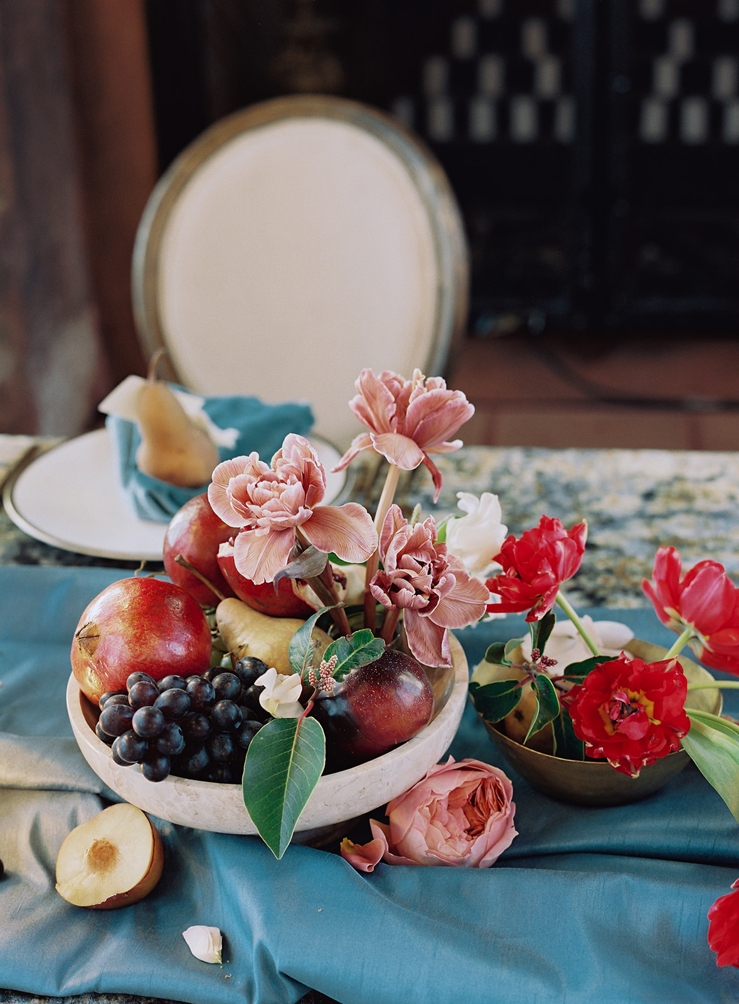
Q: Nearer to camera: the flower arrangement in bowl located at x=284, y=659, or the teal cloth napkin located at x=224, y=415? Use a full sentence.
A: Of the flower arrangement in bowl located at x=284, y=659 and the teal cloth napkin located at x=224, y=415, the shallower in depth is the flower arrangement in bowl.
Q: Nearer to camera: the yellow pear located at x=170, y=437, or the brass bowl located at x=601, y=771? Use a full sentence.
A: Of the yellow pear located at x=170, y=437 and the brass bowl located at x=601, y=771, the shallower in depth is the brass bowl.
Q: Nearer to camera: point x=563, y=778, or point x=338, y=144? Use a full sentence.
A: Of point x=563, y=778 and point x=338, y=144, the shallower in depth is point x=563, y=778.
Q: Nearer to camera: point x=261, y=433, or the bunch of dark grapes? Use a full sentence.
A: Of point x=261, y=433 and the bunch of dark grapes, the shallower in depth is the bunch of dark grapes.
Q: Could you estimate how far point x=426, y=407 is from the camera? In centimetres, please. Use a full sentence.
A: The z-distance from the camera to point x=426, y=407 is 79.8 centimetres.
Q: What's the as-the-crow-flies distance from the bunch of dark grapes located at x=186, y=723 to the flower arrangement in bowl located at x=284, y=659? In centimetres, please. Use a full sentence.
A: As the crow flies, the bunch of dark grapes located at x=186, y=723 to the flower arrangement in bowl located at x=284, y=659 is 9.1 centimetres.
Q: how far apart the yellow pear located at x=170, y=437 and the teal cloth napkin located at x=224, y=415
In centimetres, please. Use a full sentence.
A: In the real scene, the yellow pear located at x=170, y=437 and the teal cloth napkin located at x=224, y=415 are separated by 14.9 centimetres, point to point.
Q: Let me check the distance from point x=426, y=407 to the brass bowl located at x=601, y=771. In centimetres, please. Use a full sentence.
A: The real-world distance between point x=426, y=407 and the brass bowl located at x=601, y=771 is approximately 24.9 centimetres.
